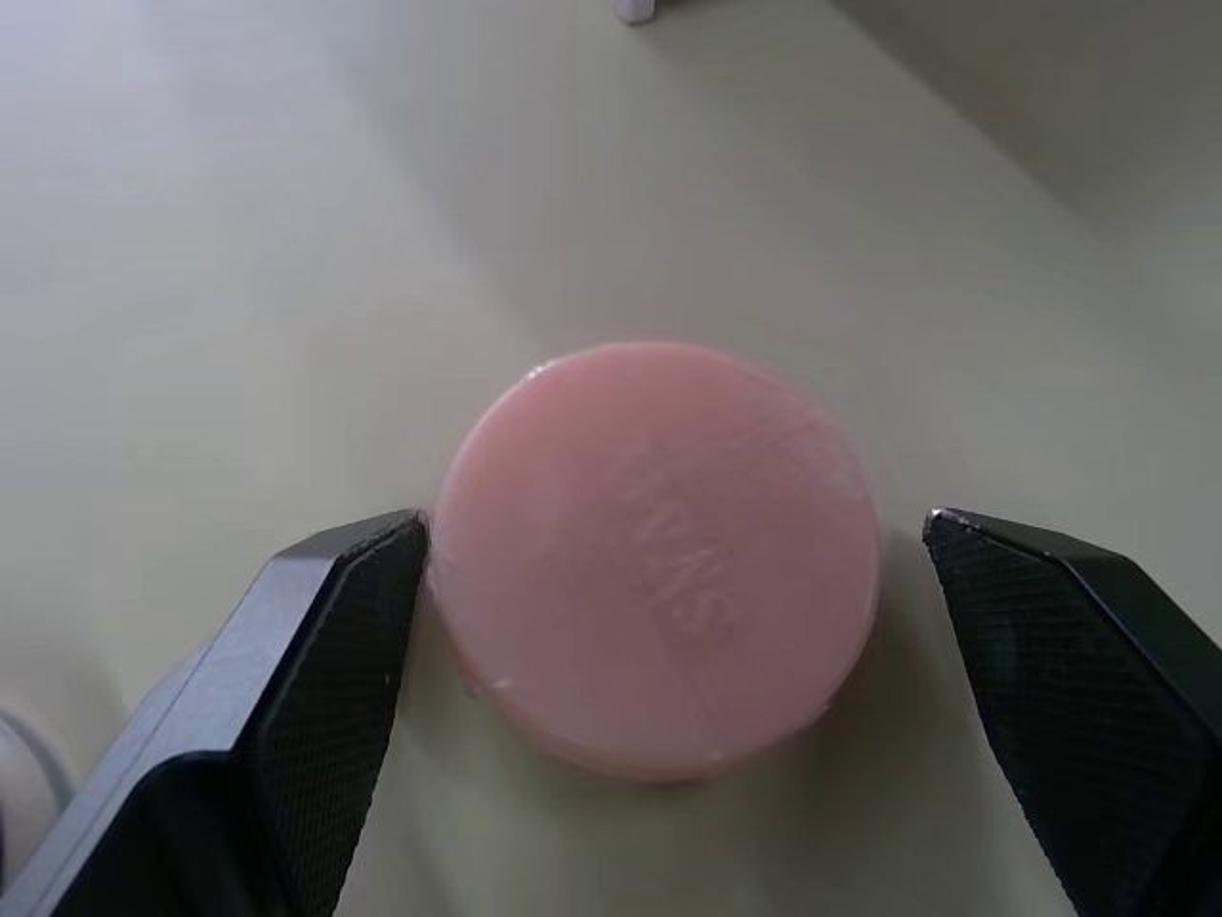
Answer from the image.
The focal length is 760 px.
The pink sponge measures 5.2 cm across.
From where the picture was taken, the pink sponge is about 8.7 cm away.
